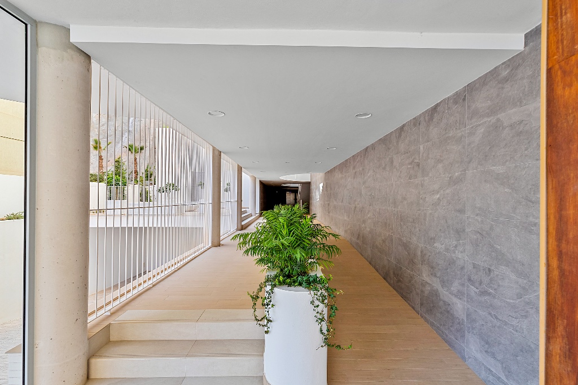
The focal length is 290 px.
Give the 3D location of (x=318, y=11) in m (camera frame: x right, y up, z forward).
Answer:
(0.18, 1.14, 1.84)

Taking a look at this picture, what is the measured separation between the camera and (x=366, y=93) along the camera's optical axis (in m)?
2.95

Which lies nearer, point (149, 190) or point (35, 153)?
point (35, 153)

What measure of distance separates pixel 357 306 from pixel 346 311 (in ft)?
0.87

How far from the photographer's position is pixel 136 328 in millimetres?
2879

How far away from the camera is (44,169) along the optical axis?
6.85 ft

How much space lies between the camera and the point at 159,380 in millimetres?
2525

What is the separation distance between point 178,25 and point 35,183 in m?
1.50

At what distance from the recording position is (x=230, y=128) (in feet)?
14.4

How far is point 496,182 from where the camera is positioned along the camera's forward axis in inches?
91.0

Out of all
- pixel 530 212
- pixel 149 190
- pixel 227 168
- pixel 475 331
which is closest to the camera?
pixel 530 212

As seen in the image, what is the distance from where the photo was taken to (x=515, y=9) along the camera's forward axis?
5.92 ft

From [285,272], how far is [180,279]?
2.76 meters

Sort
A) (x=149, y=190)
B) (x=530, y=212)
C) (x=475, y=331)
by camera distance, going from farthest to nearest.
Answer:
1. (x=149, y=190)
2. (x=475, y=331)
3. (x=530, y=212)

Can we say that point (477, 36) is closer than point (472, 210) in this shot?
Yes

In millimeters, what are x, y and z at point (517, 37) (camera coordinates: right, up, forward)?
(1608, 1091, 2057)

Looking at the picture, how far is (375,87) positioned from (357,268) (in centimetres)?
385

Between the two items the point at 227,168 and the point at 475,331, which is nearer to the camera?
the point at 475,331

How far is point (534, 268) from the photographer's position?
1.95 metres

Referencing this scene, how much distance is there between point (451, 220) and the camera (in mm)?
2896

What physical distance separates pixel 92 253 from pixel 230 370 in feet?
19.6

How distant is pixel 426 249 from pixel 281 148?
3646 millimetres

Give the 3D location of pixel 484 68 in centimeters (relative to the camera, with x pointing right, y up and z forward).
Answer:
(159, 101, 238)
